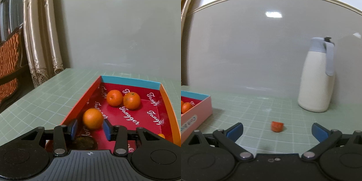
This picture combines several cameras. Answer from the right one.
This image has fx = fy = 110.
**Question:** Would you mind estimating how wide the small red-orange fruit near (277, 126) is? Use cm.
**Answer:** Probably around 3.1 cm.

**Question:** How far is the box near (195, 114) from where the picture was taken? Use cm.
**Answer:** Roughly 20.1 cm.

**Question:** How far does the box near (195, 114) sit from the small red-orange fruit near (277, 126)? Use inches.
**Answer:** Roughly 7.9 in.

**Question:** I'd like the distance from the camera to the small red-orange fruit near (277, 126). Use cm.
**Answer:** The camera is 24.3 cm from the small red-orange fruit near (277, 126).

